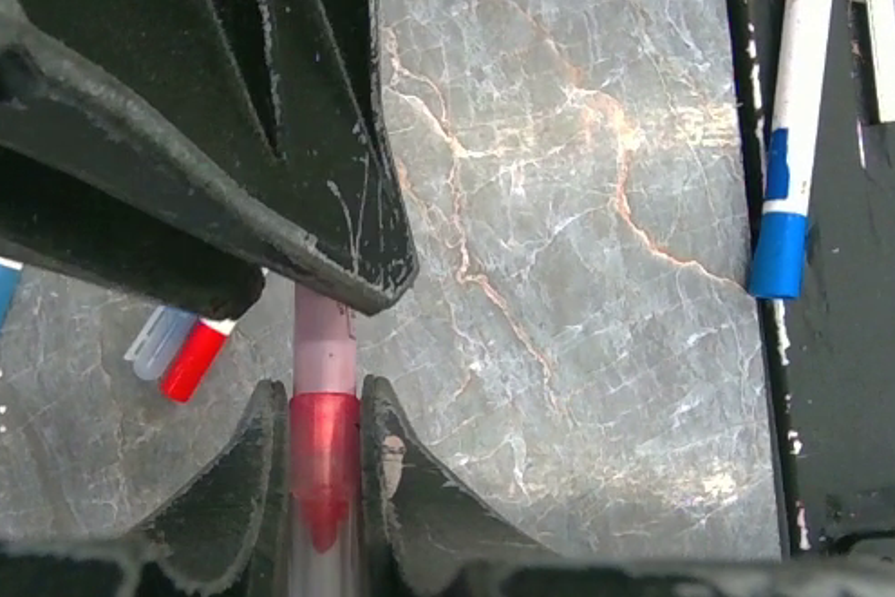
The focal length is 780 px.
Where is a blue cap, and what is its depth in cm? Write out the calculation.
Pixel: (781, 228)
Edge pixels: (772, 298), (784, 212)
Apparent span = √((784 − 772)² + (298 − 212)²) = 87 px
Real span ≈ 3.2 cm
Distance from the camera = focal length × real span ÷ apparent span = 780 × 3.2 ÷ 87 = 28.7 cm
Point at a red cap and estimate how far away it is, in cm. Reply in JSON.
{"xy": [207, 341], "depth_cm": 28.8}
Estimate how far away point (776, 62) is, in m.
0.30
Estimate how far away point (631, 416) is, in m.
0.29
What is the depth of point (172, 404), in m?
0.30
